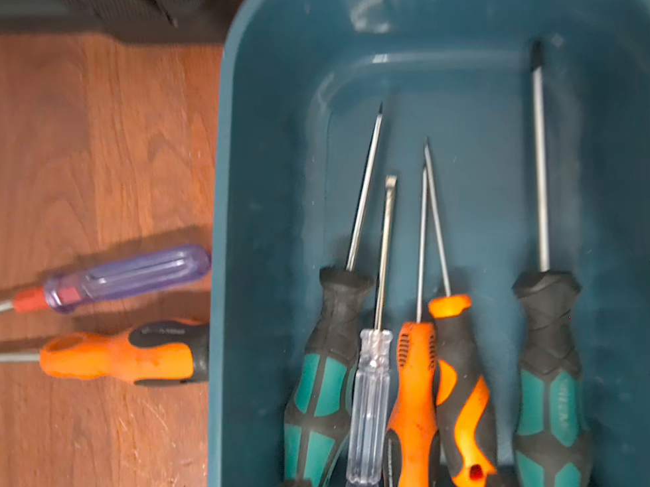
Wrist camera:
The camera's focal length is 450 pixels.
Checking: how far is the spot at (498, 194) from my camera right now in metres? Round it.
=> 0.21 m
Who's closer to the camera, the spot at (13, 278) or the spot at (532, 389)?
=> the spot at (532, 389)
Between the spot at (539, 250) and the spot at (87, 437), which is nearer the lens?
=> the spot at (539, 250)
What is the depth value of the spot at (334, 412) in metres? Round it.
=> 0.20 m
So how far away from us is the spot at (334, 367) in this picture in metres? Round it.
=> 0.20 m
